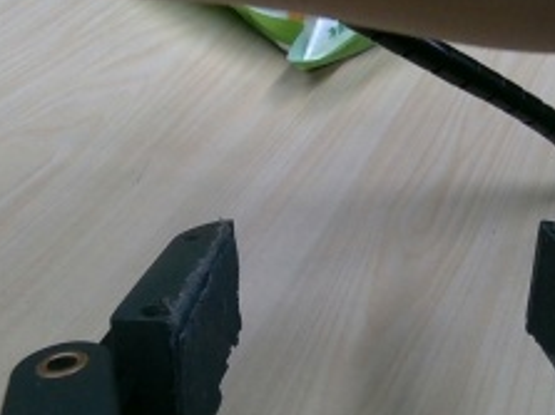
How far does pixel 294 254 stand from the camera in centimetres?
21.3

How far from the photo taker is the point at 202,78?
0.963 ft

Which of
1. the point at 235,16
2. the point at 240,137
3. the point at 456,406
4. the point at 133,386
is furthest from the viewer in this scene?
the point at 235,16

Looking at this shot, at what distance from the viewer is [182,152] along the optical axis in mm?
254

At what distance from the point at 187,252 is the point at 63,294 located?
0.423ft

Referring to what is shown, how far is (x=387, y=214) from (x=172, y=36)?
0.573 feet

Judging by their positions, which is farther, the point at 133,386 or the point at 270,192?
the point at 270,192

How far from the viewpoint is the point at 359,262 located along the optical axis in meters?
0.210

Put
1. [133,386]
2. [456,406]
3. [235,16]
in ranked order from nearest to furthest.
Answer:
[133,386] < [456,406] < [235,16]

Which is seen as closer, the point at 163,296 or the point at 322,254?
the point at 163,296

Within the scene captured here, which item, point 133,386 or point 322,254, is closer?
point 133,386

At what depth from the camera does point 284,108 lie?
0.276 metres

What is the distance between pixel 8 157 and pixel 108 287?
89 millimetres

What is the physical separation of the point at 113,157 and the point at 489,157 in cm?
17.4

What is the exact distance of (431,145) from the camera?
257 mm

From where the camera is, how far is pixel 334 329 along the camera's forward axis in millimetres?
189

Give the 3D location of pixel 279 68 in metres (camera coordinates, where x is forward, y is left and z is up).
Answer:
(0.300, -0.002, 0.076)

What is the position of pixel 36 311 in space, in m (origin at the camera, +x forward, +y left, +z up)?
(0.197, 0.083, -0.037)

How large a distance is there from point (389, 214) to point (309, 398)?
88 mm

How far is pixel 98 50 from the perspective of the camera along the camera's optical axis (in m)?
0.310

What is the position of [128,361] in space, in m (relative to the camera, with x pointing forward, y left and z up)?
(0.072, 0.019, -0.020)

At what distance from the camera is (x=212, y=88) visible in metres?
0.288
